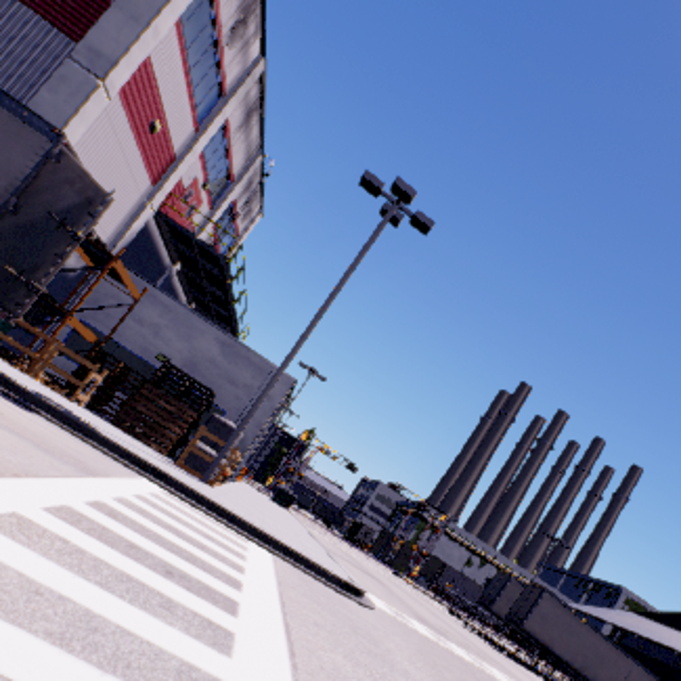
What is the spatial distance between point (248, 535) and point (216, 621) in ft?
28.0

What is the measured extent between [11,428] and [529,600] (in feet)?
113

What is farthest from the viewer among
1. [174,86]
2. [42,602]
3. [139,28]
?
[174,86]

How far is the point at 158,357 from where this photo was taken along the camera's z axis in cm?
2707

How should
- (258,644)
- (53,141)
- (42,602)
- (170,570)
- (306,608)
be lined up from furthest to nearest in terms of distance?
(53,141), (306,608), (170,570), (258,644), (42,602)

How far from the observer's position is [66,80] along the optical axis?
20.3 meters

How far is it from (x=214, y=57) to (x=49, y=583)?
25.2m

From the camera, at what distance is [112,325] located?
27.3 metres

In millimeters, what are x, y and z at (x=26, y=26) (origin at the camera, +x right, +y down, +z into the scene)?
(-7645, -7606, 20687)

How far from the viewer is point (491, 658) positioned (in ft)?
75.8

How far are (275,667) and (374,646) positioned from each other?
4.55 metres

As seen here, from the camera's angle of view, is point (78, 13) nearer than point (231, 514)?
No

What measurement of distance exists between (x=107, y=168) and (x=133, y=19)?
4823 millimetres

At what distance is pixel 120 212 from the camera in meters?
26.9

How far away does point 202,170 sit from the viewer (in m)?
32.0

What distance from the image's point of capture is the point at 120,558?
5791 millimetres

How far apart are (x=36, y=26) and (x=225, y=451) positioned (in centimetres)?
1185

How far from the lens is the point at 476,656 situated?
63.9 feet

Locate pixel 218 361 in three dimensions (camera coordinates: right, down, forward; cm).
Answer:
(-445, 111, 2747)

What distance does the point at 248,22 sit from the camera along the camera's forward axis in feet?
89.3

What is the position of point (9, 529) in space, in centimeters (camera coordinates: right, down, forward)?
(-219, 133, 485)

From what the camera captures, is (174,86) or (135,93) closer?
(135,93)

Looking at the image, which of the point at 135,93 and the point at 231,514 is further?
the point at 135,93
